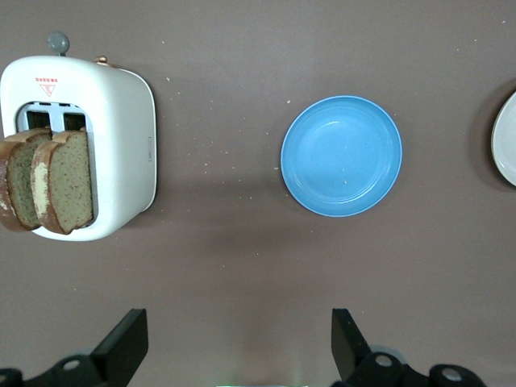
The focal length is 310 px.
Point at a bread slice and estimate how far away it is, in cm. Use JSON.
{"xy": [18, 217], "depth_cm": 31.7}
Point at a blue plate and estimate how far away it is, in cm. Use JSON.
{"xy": [341, 151], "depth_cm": 52.1}
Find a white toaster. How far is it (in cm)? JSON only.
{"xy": [63, 93], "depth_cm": 34.6}
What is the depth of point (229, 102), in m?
0.504
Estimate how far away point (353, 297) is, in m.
0.599
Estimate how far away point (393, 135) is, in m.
0.506
